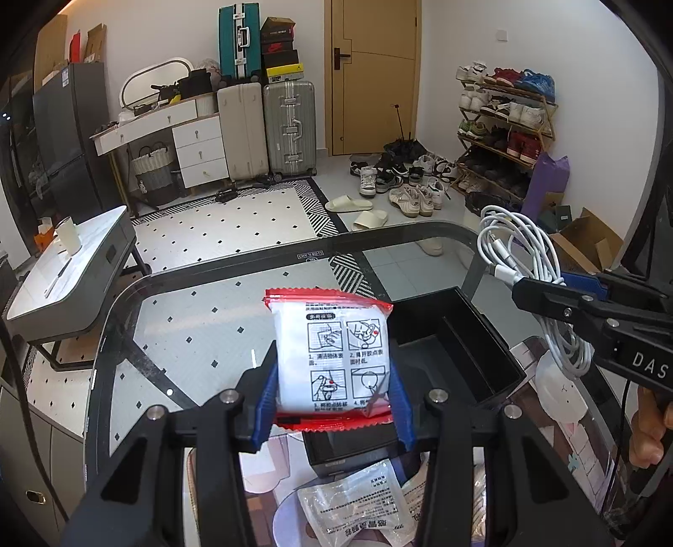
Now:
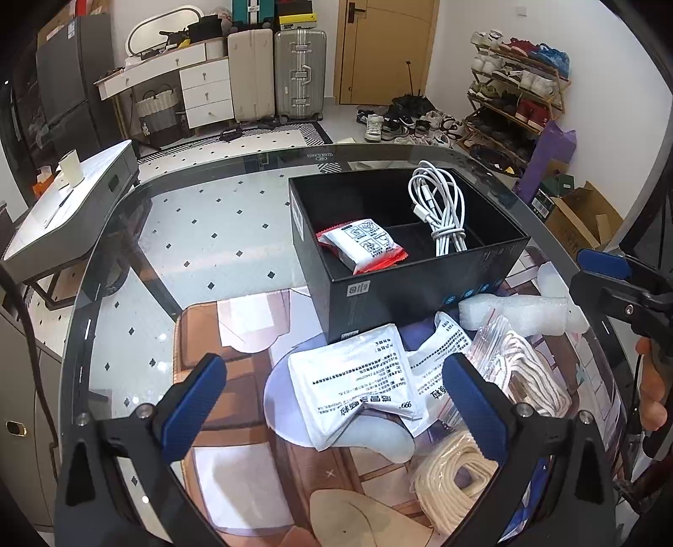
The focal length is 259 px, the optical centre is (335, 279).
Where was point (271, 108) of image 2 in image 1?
[265, 165]
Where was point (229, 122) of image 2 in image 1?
[224, 181]
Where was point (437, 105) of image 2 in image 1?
[429, 147]
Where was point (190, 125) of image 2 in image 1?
[186, 184]
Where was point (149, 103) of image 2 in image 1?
[144, 161]
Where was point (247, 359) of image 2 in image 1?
[255, 498]
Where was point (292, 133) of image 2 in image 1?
[287, 192]
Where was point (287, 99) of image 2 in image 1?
[280, 155]
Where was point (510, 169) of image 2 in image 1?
hidden
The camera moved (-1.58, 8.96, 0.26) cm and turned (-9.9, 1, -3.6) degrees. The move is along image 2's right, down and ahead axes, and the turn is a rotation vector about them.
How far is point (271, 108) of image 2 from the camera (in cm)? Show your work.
Match in image 1: (265, 165)
Lens distortion: too large to triangulate
Depth ≈ 145.5 cm
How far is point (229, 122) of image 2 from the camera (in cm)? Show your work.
Match in image 1: (224, 181)
Lens distortion: too large to triangulate
Depth ≈ 146.5 cm
